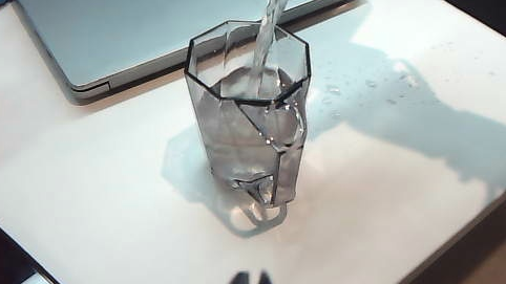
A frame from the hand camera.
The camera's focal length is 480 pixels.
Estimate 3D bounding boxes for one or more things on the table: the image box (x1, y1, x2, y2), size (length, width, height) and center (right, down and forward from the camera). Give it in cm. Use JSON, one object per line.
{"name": "clear drinking glass", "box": [186, 21, 311, 207], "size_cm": [9.8, 7.5, 10.2], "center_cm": [-0.3, -1.3, 32.6]}

